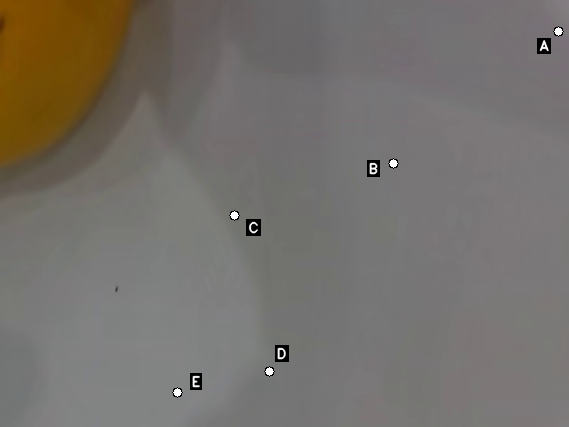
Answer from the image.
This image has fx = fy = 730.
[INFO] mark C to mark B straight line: 0.04 m.
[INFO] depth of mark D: 0.19 m.
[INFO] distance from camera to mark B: 0.19 m.
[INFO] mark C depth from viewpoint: 0.19 m.
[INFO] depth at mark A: 0.18 m.
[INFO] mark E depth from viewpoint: 0.19 m.
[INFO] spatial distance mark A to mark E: 0.13 m.
